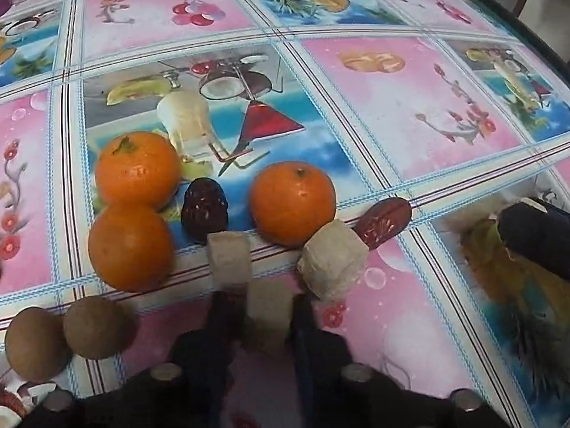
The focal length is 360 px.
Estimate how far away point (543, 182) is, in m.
0.192
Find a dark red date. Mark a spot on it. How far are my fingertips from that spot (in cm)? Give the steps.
Where the fingertips would meet: pixel (261, 304), depth ≈ 13.1 cm
Dark red date: pixel (388, 216), depth ≈ 14.5 cm
Forward = object depth - fingertip depth = 14.5 - 13.1 = 1.4 cm
Right of the fingertips ≈ 5.3 cm
Down from the fingertips ≈ -3.2 cm
Total distance = sqrt(forward^2 + right^2 + down^2) = sqrt(1.4^2 + 5.3^2 + (-3.2)^2) = 6.3 cm
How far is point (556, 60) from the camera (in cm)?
31.2
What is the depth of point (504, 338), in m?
0.131
